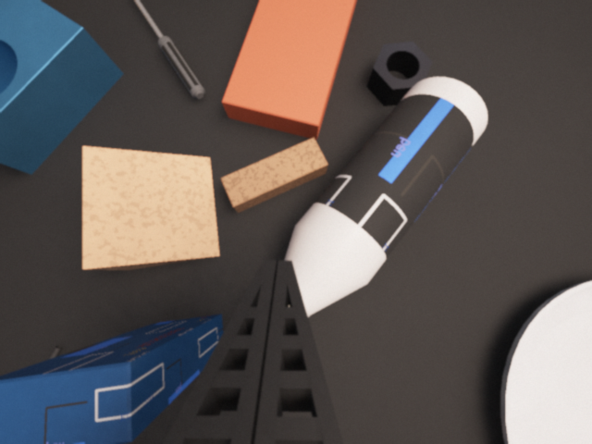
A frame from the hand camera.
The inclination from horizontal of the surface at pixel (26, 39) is 0 deg.
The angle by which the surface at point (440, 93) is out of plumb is 70 deg.
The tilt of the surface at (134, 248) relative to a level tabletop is 31 deg.
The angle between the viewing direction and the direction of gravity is 11 deg.
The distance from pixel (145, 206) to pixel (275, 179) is 8.7 centimeters.
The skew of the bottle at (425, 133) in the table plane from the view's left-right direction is 50 deg.
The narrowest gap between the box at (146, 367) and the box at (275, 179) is 7.2 centimeters.
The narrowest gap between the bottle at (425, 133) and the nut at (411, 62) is 0.9 centimeters.
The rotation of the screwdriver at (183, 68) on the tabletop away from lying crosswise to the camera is 57 deg.
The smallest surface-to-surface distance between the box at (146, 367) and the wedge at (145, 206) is 3.9 centimeters.
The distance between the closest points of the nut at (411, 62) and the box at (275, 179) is 6.7 centimeters.
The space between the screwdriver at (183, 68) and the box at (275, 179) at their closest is 7.5 centimeters.
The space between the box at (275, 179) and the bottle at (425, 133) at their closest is 1.3 centimeters.
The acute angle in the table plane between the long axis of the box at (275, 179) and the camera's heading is 68 deg.
